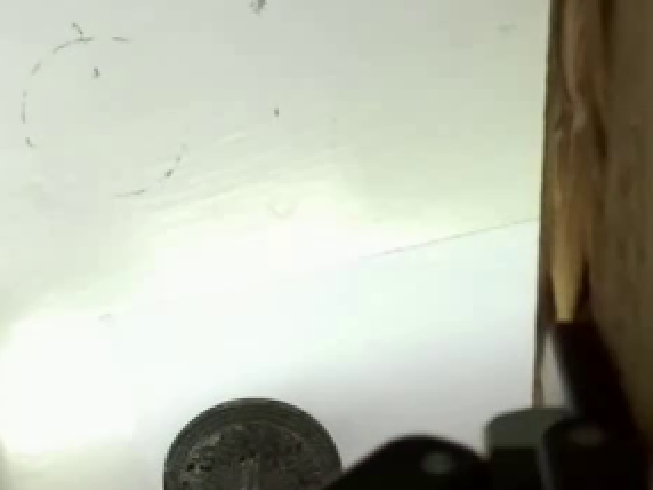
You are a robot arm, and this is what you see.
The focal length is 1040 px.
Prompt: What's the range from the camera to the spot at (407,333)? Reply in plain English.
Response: The depth of the spot at (407,333) is 53.9cm.

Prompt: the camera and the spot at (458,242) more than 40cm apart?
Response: yes

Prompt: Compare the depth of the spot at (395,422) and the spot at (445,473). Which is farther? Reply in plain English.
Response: Measured from the camera, the farther of the spot at (395,422) and the spot at (445,473) is the spot at (395,422).

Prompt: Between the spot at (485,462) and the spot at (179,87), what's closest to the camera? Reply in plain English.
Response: Of the spot at (485,462) and the spot at (179,87), the lower depth value goes to the spot at (485,462).

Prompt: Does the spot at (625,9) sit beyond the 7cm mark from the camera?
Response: yes

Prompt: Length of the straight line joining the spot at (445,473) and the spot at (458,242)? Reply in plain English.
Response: The distance separating the spot at (445,473) and the spot at (458,242) is roughly 41.3cm.

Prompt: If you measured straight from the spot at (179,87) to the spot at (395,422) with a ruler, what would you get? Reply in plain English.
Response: The distance separating the spot at (179,87) and the spot at (395,422) is roughly 20.8cm.

